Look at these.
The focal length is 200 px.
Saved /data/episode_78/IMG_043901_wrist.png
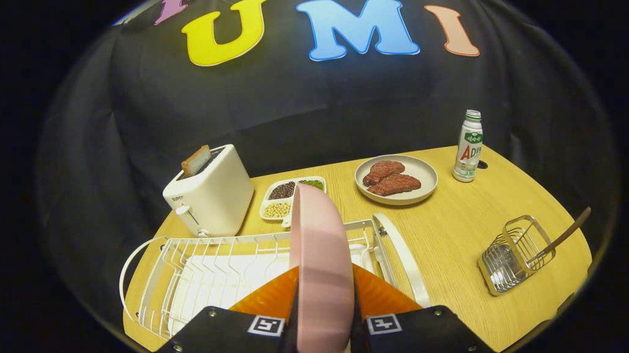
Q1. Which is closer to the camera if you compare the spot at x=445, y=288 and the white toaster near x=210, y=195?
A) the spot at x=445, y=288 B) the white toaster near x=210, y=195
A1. A

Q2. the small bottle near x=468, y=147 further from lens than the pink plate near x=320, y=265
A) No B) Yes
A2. B

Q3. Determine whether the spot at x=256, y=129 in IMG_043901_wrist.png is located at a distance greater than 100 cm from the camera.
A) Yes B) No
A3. B

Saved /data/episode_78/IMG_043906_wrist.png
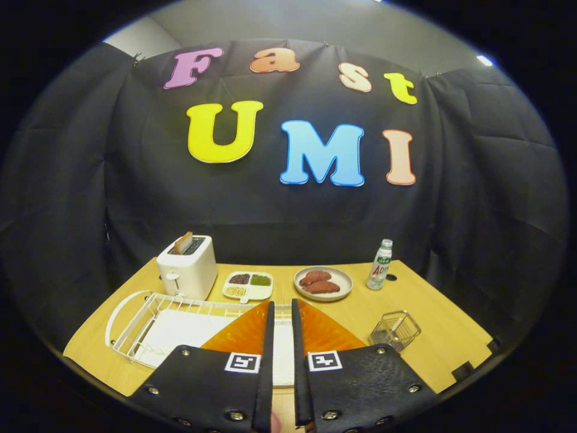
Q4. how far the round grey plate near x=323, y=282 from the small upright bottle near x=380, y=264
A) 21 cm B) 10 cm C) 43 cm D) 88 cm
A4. A

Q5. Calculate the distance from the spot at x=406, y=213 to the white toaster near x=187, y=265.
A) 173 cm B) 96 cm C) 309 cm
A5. B

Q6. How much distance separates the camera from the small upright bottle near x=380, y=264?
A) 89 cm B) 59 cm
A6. B

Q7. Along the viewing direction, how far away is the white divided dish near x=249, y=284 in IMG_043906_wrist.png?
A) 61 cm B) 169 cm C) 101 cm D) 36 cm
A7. A

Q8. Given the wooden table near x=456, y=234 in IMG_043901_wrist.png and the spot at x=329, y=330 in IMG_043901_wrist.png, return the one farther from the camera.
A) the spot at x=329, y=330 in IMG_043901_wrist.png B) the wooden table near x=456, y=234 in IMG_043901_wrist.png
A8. B

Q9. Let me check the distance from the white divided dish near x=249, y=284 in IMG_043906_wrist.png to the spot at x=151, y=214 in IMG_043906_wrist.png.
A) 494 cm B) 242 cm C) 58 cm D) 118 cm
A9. C

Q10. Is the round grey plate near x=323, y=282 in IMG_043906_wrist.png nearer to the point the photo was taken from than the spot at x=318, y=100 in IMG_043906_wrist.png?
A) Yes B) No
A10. A

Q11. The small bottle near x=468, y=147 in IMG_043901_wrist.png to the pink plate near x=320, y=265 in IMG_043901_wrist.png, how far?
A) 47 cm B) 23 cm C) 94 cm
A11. A

